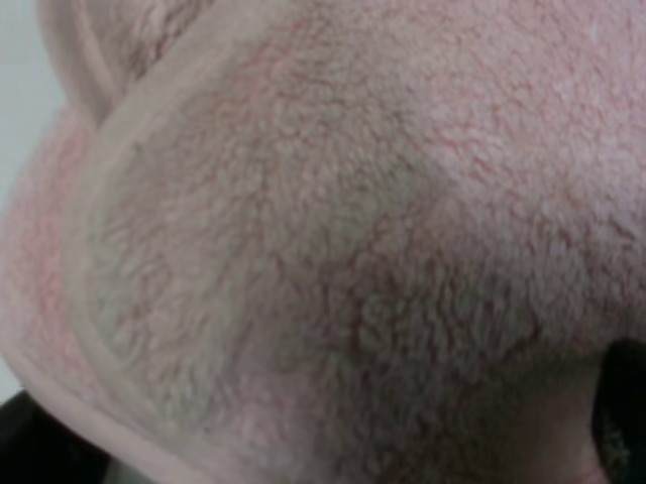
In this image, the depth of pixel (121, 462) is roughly 9.6 cm.
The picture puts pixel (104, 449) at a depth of 9.1 cm.
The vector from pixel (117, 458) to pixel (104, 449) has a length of 0.4 cm.
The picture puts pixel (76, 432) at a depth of 9.1 cm.
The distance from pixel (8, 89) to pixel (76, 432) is 6.9 cm.
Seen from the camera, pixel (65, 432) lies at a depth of 9.1 cm.
